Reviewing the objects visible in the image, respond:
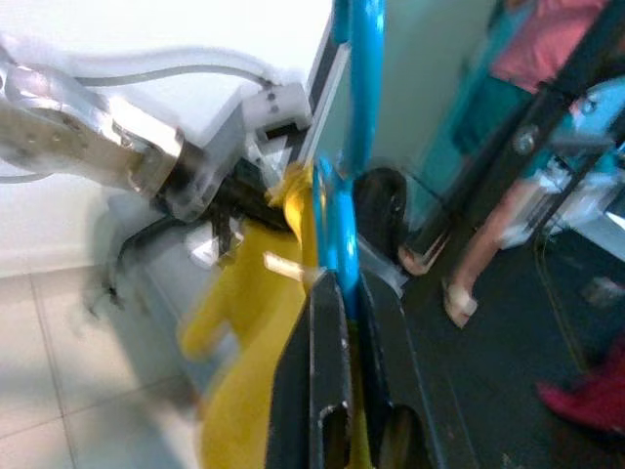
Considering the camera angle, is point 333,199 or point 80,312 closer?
point 333,199

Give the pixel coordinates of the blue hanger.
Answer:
(350, 148)

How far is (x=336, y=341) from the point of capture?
2.87 inches

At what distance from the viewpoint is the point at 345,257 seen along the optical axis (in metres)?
0.098

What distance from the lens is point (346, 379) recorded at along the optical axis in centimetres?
6.6

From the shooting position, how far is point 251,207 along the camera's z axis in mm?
302

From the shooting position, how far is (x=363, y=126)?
0.095 m

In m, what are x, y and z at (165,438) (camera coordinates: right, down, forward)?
(-0.325, 0.462, 0.869)

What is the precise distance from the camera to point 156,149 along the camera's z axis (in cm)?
28.5

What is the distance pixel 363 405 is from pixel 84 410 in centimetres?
100.6

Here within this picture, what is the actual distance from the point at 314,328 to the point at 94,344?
1066 mm

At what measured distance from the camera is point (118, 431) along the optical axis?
854 millimetres

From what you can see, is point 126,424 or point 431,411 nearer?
point 431,411

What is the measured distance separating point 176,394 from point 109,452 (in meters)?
0.170

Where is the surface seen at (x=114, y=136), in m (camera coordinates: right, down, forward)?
(-0.137, -0.066, 0.272)

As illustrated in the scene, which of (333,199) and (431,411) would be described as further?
(333,199)

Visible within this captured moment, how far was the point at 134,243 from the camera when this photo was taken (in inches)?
31.26

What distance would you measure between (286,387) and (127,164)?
269mm
